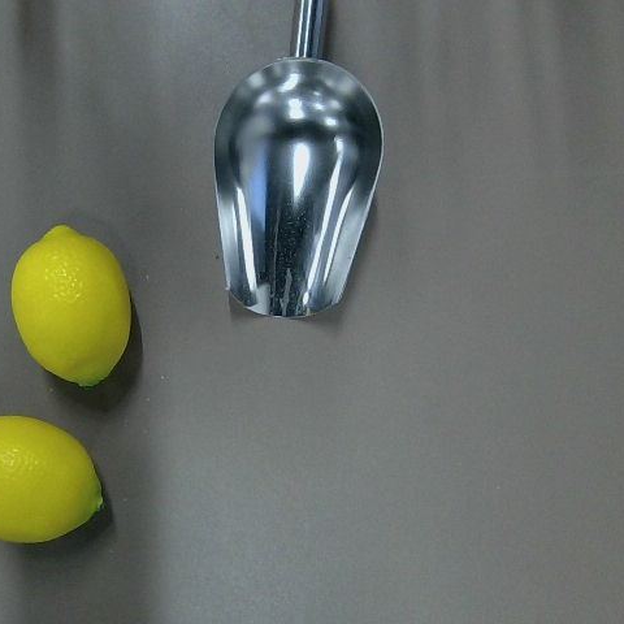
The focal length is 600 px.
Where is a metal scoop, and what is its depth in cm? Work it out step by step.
Location: (298, 130)
Edge pixels: (215, 158), (381, 158)
Size in the image = 381 - 215 = 166 px
Physical size ≈ 9.8 cm
Depth = focal length * physical size / size in the image = 600 * 9.8 / 166 = 35.4 cm
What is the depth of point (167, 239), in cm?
38.9
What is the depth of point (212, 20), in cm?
39.1
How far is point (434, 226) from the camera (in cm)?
38.5
